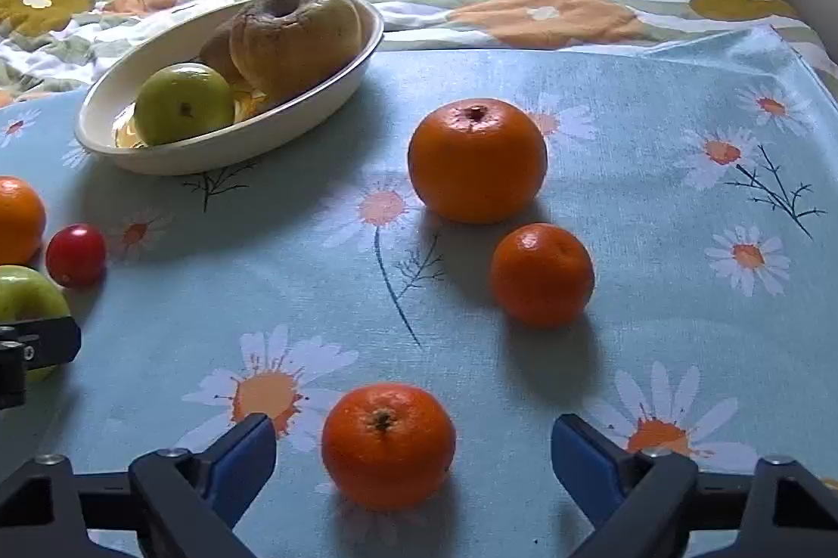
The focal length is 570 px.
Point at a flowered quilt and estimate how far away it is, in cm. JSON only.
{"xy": [24, 7], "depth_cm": 99.8}
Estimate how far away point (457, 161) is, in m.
0.215
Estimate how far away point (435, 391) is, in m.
0.190
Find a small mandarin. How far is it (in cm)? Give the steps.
Location: (389, 447)
Endpoints: (320, 447), (454, 447)
Size in the image = 454 − 320 = 134 px
Physical size ≈ 3.8 cm
Depth = focal length × physical size / size in the image = 570 × 3.8 / 134 = 16.2 cm
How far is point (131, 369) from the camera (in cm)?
21.2
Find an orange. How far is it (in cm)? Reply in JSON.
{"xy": [478, 159], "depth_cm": 21.2}
